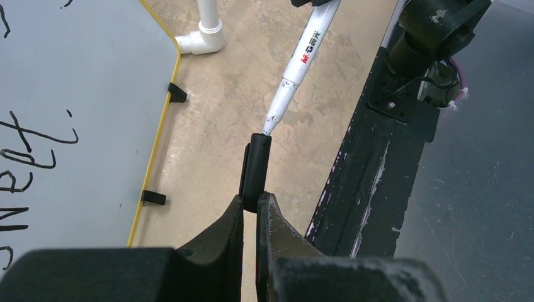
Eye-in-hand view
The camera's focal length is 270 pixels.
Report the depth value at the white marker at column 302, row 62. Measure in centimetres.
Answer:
12.6 centimetres.
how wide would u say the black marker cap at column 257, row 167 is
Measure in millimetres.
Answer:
13 millimetres.
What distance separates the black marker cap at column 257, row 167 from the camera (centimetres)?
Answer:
14.3 centimetres.
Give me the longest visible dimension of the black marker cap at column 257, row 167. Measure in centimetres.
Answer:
4.0 centimetres.
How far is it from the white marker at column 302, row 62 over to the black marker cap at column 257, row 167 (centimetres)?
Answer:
5.7 centimetres.
